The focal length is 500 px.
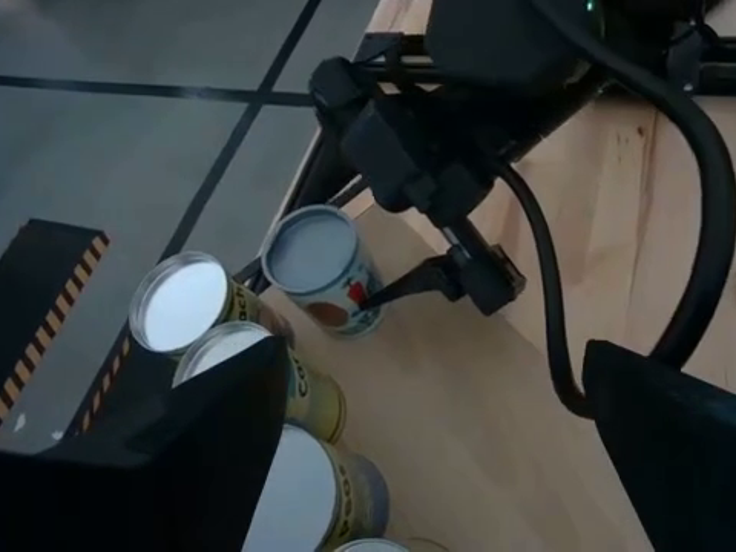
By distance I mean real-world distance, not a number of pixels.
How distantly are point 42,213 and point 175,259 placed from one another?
7.230 ft

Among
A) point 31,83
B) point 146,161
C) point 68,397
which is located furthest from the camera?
point 31,83

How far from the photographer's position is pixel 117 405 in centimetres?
153.5

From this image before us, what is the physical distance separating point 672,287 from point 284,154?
65.60 inches

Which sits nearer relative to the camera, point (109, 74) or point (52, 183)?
point (52, 183)

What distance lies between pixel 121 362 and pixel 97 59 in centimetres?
182.1

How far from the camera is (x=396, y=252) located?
15.49 inches

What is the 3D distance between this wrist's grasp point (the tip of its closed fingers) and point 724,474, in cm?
5.4

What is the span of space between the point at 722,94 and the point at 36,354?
192.1 cm

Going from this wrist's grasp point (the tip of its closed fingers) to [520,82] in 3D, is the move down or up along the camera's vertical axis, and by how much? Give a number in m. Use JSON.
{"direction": "up", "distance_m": 0.092}

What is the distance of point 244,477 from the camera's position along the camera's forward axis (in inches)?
3.30

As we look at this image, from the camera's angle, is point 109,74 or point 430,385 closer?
point 430,385

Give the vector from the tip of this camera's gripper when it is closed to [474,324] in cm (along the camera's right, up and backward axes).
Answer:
(5.8, -1.4, -23.8)

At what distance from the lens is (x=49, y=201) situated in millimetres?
2164

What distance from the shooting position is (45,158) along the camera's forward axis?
2.323 metres

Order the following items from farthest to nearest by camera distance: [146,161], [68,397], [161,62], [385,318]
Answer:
1. [161,62]
2. [146,161]
3. [68,397]
4. [385,318]

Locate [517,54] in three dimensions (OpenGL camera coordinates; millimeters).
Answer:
(54, 81, -177)

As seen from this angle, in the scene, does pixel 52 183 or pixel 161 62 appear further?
pixel 161 62

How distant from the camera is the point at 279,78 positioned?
2.149m

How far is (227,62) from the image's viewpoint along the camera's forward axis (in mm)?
2312

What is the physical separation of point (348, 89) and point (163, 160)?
2037mm

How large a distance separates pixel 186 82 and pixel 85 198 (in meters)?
0.692

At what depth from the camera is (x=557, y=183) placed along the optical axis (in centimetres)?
54.7

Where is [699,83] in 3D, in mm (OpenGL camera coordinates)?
(382, 222, -542)

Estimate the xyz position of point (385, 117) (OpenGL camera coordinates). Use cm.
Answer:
(0.8, 7.2, -22.4)

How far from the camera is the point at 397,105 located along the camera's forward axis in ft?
0.759

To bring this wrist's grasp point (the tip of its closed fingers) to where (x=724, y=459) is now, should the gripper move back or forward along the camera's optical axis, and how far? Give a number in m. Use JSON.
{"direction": "back", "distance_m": 0.043}
